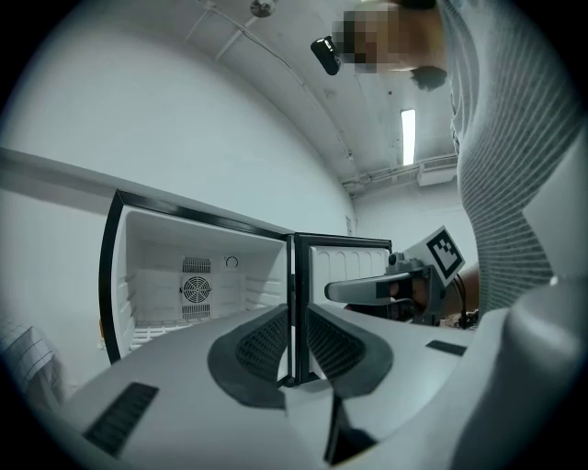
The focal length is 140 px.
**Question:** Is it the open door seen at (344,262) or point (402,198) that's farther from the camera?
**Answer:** Point (402,198)

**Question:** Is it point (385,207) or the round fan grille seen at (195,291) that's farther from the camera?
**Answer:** Point (385,207)

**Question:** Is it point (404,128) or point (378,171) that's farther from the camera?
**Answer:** Point (378,171)

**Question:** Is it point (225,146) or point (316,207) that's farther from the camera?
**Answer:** Point (316,207)

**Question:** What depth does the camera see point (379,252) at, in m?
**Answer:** 0.48 m

